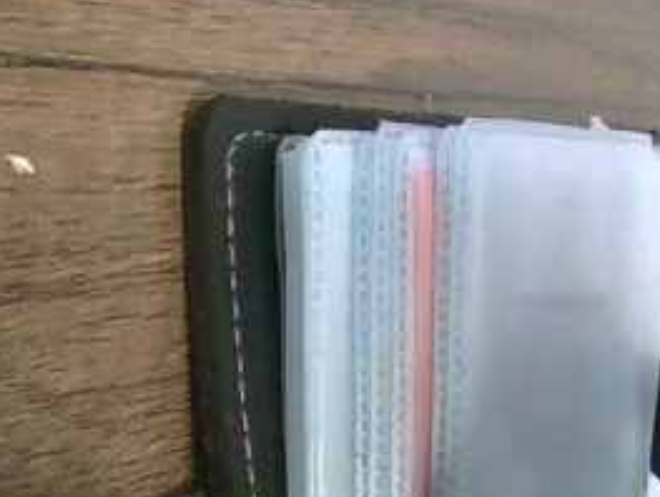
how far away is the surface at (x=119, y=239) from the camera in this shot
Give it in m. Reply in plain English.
0.096 meters or so.
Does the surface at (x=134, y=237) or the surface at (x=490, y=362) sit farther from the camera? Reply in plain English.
I think the surface at (x=490, y=362).
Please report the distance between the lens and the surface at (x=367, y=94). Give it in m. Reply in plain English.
About 0.130 meters.
